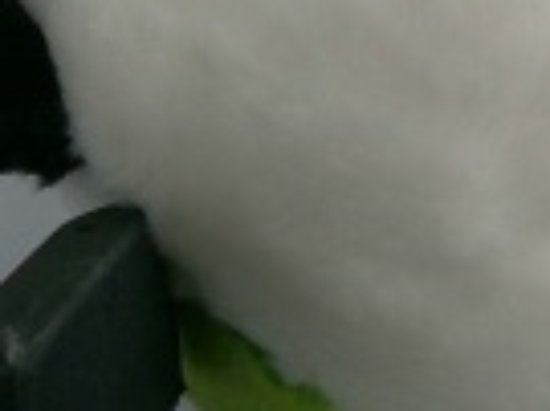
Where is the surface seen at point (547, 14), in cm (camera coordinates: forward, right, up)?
(7.5, 2.4, 1.7)

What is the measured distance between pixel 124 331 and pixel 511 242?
0.038m

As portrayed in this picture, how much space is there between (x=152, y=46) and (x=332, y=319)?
3.4 centimetres

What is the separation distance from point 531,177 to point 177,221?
0.034 metres

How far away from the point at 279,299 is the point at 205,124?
0.022m

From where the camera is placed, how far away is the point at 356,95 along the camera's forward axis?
0.268 ft

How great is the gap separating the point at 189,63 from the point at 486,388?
46 millimetres

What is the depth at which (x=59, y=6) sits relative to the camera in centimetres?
9.4

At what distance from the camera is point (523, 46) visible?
7.6 centimetres

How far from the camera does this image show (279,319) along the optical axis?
92 millimetres

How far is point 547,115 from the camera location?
0.258 ft

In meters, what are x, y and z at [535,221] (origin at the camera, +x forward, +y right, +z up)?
(0.083, 0.025, -0.002)

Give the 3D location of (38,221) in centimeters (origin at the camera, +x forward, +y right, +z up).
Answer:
(16.2, -4.0, -0.3)

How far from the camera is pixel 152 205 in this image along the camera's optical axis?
0.089 m

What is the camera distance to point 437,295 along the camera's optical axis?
0.089m

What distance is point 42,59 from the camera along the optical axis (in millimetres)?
101

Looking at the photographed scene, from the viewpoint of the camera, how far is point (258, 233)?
0.309 ft
